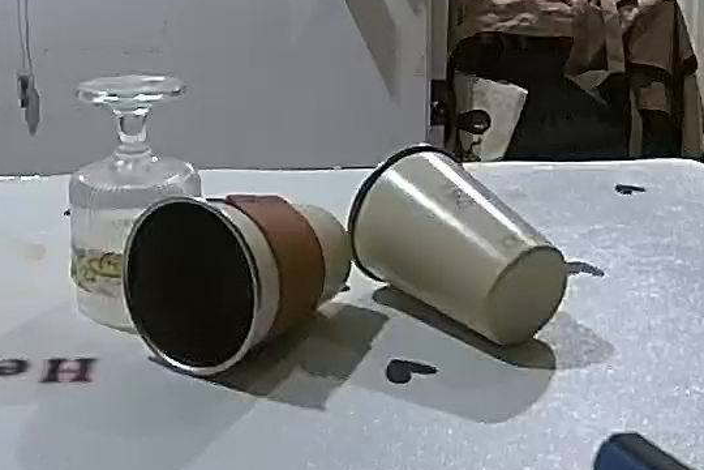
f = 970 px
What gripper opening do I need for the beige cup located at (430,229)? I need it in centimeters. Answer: Around 6.6 cm
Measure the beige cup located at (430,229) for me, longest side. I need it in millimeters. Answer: Around 121 mm
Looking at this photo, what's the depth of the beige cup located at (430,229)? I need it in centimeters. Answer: Around 48.5 cm
